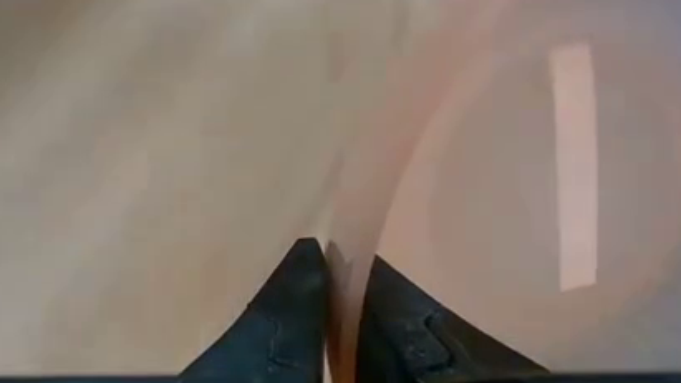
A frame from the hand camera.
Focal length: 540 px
Question: Estimate the distance from the camera to the spot at pixel (461, 254).
Answer: Looks like 14.5 centimeters.

Question: How far off is the spot at pixel (325, 179) from whoever took this picture?
Answer: 44.2 centimeters, roughly.

Question: Give me the range from the camera to the spot at pixel (55, 256).
Answer: That's 34.5 centimeters.

